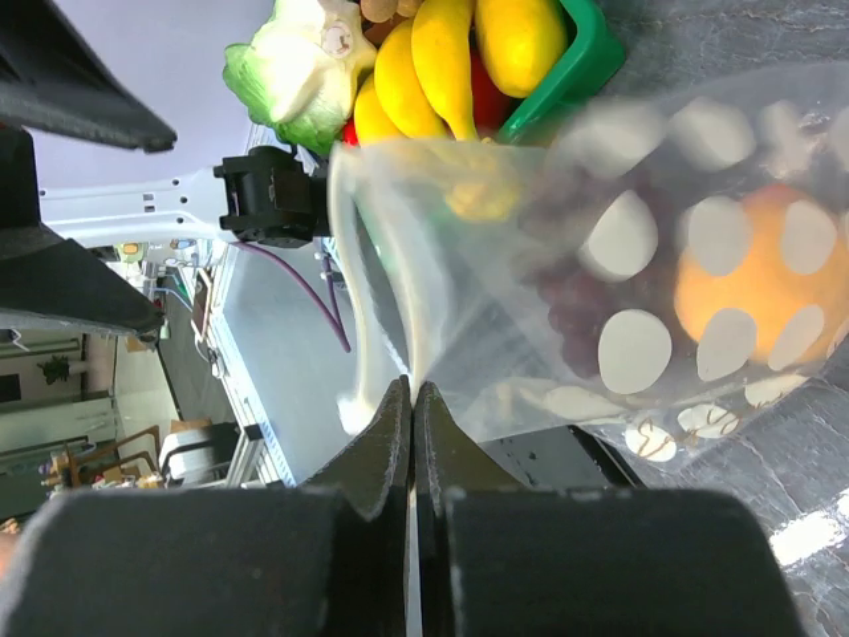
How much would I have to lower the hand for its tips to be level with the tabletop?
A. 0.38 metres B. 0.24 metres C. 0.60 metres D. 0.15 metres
B.
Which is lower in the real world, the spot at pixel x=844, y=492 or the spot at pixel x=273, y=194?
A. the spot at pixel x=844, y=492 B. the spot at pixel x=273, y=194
A.
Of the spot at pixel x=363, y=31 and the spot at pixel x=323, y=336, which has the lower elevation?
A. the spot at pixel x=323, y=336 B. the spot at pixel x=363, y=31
A.
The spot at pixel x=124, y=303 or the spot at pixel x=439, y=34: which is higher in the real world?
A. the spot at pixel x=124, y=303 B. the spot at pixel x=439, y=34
A.
